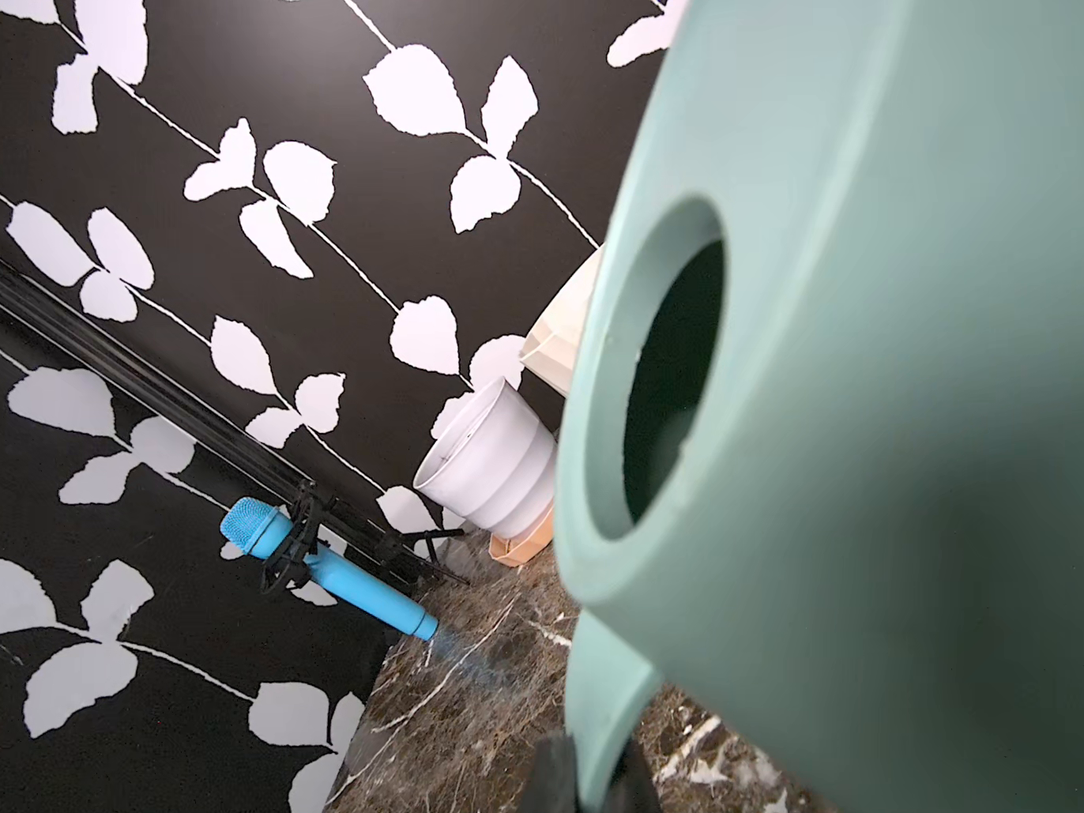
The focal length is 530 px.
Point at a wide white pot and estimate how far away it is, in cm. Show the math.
Position in the image: (486, 472)
Endpoints: (465, 517), (533, 412)
Apparent span = sqrt((533 - 465)**2 + (517 - 412)**2) = 125 px
Real span ~ 10.9 cm
Depth = focal length * real span / apparent span = 530 * 10.9 / 125 = 46.2 cm
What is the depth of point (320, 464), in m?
0.776
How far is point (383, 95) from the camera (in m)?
0.564
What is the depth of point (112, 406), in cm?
67.4
